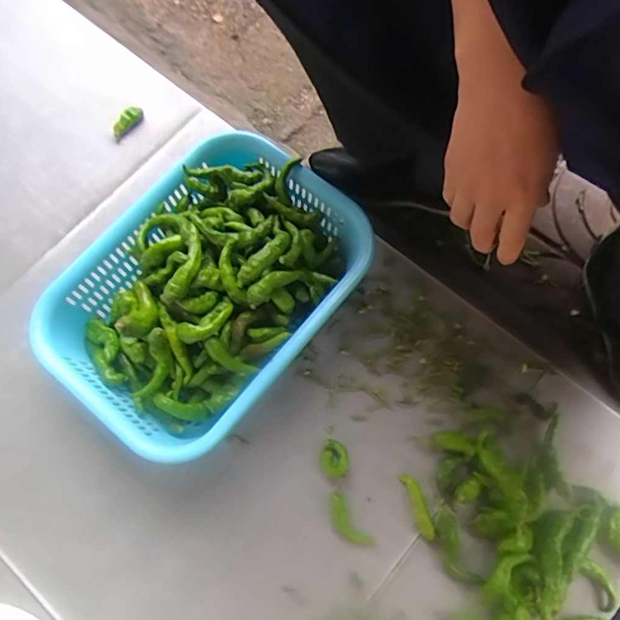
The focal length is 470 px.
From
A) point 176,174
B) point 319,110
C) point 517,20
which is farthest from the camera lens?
point 319,110

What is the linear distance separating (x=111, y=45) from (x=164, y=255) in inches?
29.81

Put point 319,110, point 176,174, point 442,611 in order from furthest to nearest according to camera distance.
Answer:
1. point 319,110
2. point 176,174
3. point 442,611

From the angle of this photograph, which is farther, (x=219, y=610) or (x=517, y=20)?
(x=219, y=610)

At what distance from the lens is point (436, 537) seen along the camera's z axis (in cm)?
49.1

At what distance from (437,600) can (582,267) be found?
1.537 feet

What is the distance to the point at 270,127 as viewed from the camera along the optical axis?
29.00 inches

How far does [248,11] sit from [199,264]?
55.7 cm

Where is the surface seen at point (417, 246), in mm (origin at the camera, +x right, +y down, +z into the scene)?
(152, -89, 677)

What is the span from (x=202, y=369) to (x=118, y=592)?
0.815 feet

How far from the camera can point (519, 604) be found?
46.0cm

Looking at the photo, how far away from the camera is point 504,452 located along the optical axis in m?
0.521

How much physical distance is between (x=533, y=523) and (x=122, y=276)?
0.545 m

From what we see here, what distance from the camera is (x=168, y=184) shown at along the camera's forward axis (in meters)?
0.563

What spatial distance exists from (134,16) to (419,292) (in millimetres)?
677

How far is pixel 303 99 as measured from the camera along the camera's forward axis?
756 millimetres

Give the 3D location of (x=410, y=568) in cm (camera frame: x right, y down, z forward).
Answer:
(10.9, 28.2, 49.3)

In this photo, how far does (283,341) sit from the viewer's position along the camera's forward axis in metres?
0.514

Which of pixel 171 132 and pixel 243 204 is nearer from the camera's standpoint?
pixel 243 204

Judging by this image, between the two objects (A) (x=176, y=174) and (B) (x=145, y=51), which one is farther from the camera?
(B) (x=145, y=51)

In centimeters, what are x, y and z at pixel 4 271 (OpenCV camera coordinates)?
(-38.4, -4.8, 59.9)

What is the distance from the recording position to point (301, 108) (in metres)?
0.750

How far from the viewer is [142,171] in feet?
2.132
